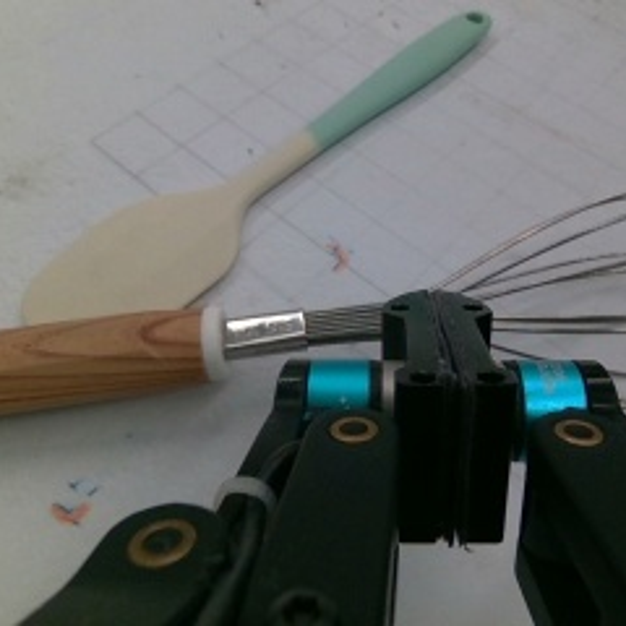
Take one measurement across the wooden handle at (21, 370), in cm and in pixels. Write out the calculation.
Actual size: about 1.9 cm
Edges: (16, 331), (27, 411)
Apparent size = sqrt((27 - 16)^2 + (411 - 331)^2) = 81 px
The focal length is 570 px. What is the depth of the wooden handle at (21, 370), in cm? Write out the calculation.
Distance = focal length * actual size / apparent size = 570 * 1.9 / 81 = 13.4 cm
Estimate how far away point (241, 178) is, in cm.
18.7
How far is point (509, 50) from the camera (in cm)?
23.5
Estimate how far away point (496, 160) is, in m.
0.20
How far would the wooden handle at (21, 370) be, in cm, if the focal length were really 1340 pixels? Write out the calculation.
Distance = focal length * actual size / apparent size = 1340 * 1.9 / 81 = 31.4 cm
